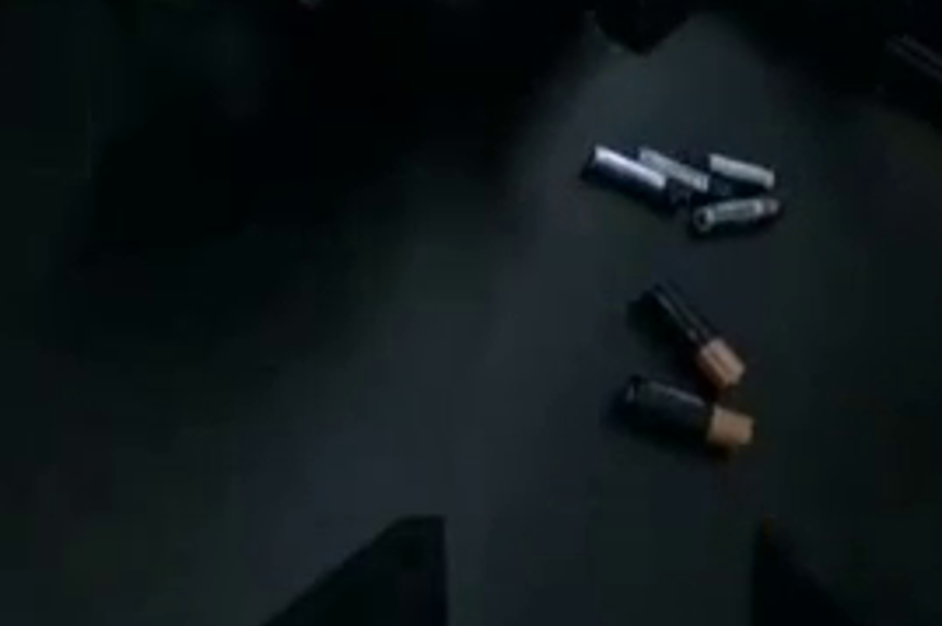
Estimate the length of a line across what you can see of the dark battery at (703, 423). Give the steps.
Real span ≈ 5.1 cm
Edge pixels: (618, 395), (751, 440)
Span in pixels = √((751 − 618)² + (440 − 395)²) = 140 px
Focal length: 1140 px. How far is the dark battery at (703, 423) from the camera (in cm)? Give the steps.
Distance from the camera = focal length × real span ÷ span in pixels = 1140 × 5.1 ÷ 140 = 41.5 cm
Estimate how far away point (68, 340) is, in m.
0.34
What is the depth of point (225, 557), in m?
0.33
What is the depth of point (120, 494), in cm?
32.8
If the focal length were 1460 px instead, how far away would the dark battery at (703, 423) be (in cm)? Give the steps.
Distance from the camera = focal length × real span ÷ span in pixels = 1460 × 5.1 ÷ 140 = 53.2 cm
